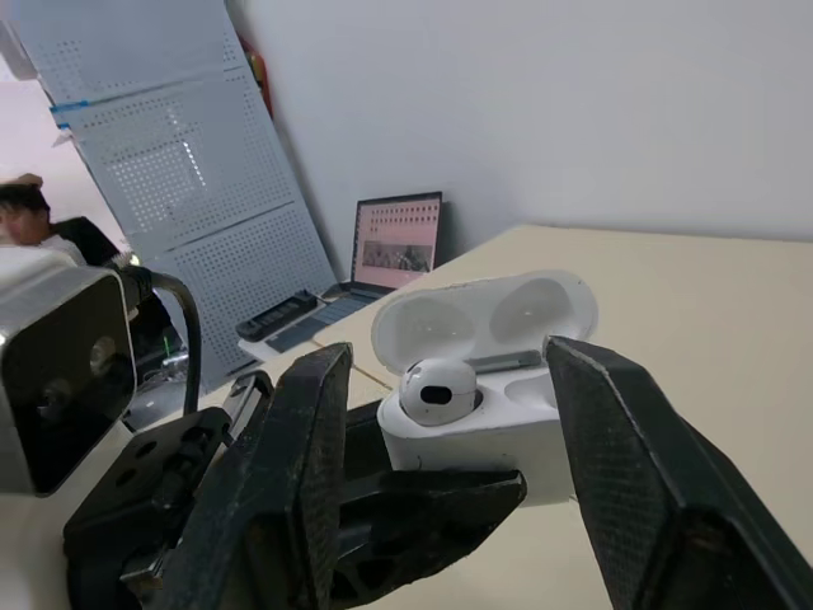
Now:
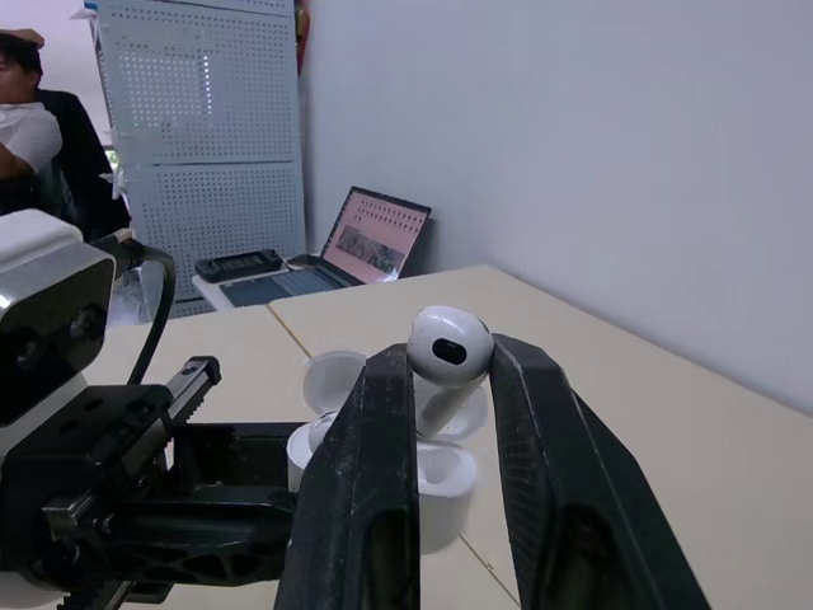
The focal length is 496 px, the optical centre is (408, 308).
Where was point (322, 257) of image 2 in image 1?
[353, 280]
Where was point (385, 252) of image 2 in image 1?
[411, 251]
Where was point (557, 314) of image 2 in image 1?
[607, 245]
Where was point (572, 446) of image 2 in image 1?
on the gripper
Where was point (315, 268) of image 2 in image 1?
[350, 293]
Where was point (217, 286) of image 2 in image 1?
[263, 342]
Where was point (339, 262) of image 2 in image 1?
[371, 278]
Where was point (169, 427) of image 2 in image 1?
moved
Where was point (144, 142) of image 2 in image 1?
[153, 233]
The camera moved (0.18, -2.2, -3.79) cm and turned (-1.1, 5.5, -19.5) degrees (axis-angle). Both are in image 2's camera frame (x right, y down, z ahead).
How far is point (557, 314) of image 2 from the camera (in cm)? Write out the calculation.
In image 1: (607, 245)
Lens distortion: small
With the camera's turn undone = (607, 245) rotated by (1.1, -5.5, 19.5) degrees = (565, 298)
Disparity in y = 298 - 314 = -16 px
Pixels from centre = 298 - 308 = -10 px
Depth = (focal length * move down - pixels from centre * move ahead) / disparity = (496 * (-2.2) - (-10) * (-3.79)) / (-16) = (-1091.2 - 37.9) / (-16) = -1129.1 / (-16) = 70.6 cm
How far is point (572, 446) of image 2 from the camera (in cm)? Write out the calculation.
In image 1: it moves with the camera, so can't triangulate
Depth by eye ~ 6.5 cm
